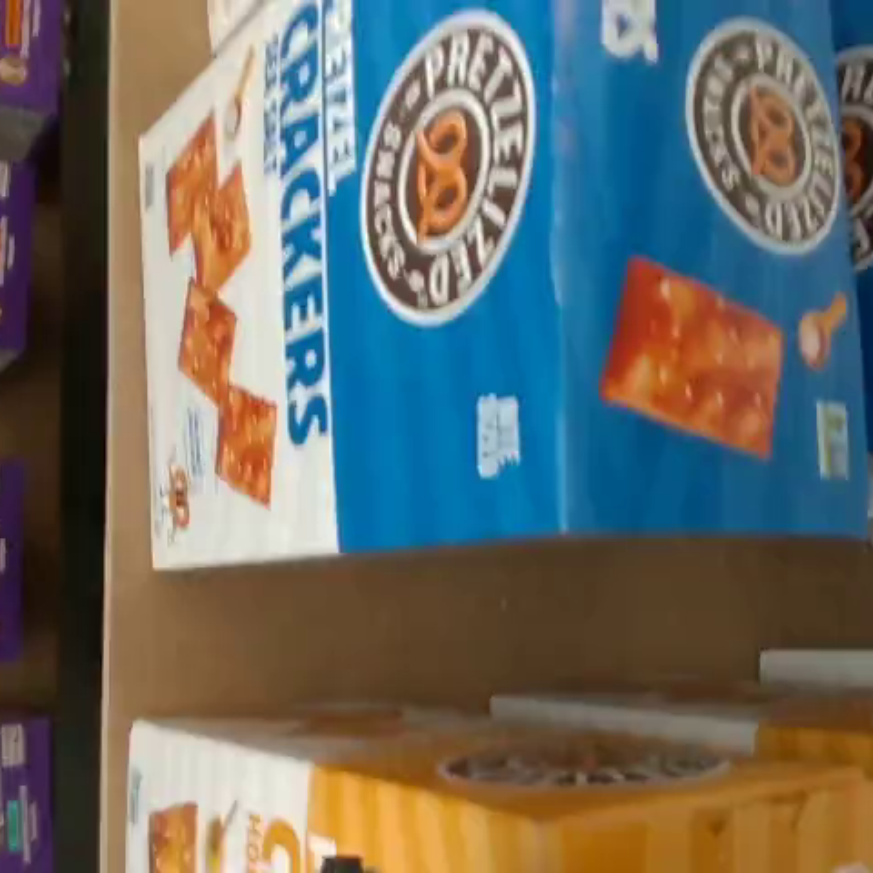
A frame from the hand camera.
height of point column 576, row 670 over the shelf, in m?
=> 0.000
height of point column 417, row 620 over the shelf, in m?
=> 0.000
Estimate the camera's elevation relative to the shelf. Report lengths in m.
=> 0.344
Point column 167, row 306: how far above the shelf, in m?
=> 0.029
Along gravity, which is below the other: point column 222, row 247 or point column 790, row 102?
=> point column 222, row 247
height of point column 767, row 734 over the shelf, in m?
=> 0.138
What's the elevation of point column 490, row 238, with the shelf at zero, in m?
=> 0.192
